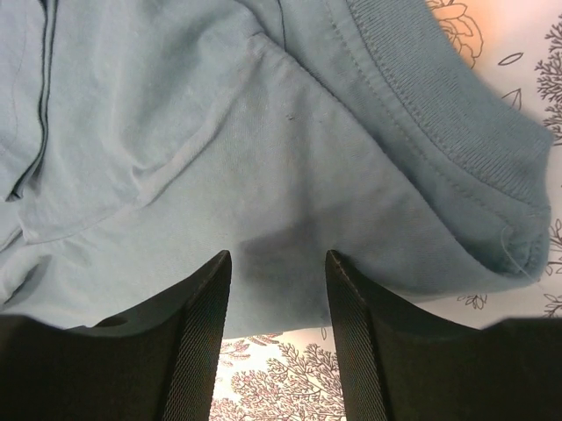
In this image, the depth of point (355, 161) is roughly 5.0 inches.
Point (479, 256) and point (355, 161) sit about 2.1 inches from each other.
Seen from the camera, the ribbed collar @ (421, 87) lies at a depth of 4.4 inches.
The camera sees point (306, 290) at a depth of 6.3 inches.
The distance between the camera and point (484, 57) comes out to 4.1 inches.
The distance between the lens and point (479, 256) is 4.6 inches.
Comparing point (546, 212) with point (37, 204), the object at greater depth is point (37, 204).
